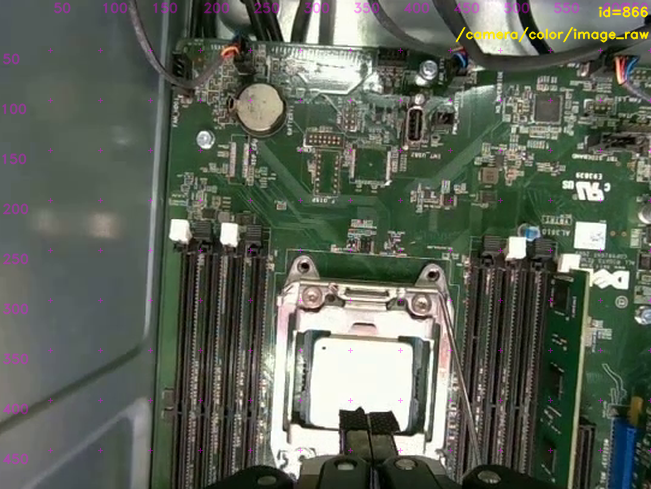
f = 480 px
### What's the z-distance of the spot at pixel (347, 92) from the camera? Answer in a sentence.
The spot at pixel (347, 92) is at a depth of 205 millimetres.

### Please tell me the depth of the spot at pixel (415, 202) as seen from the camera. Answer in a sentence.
The distance between the lens and the spot at pixel (415, 202) is 205 millimetres.

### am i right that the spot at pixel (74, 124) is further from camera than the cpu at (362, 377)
No.

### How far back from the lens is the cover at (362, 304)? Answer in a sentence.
In camera coordinates, the cover at (362, 304) has a depth of 201 millimetres.

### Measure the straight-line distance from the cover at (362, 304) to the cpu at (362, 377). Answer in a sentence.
A straight line from the cover at (362, 304) to the cpu at (362, 377) would be 31 millimetres long.

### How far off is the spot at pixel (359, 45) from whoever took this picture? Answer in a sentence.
The spot at pixel (359, 45) sits 218 millimetres from the camera.

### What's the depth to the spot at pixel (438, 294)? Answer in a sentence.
The scene depth at the spot at pixel (438, 294) is 199 millimetres.

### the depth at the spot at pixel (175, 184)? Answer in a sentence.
The spot at pixel (175, 184) appears at a camera distance of 210 millimetres.

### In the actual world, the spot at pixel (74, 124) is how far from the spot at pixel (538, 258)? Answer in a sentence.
Measured point to point, the spot at pixel (74, 124) and the spot at pixel (538, 258) are 173 millimetres apart.

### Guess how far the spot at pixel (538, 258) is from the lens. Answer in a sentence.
The estimated depth of the spot at pixel (538, 258) from the camera is 188 millimetres.

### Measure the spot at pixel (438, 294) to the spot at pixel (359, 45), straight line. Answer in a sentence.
The spot at pixel (438, 294) and the spot at pixel (359, 45) sit about 118 millimetres from each other.

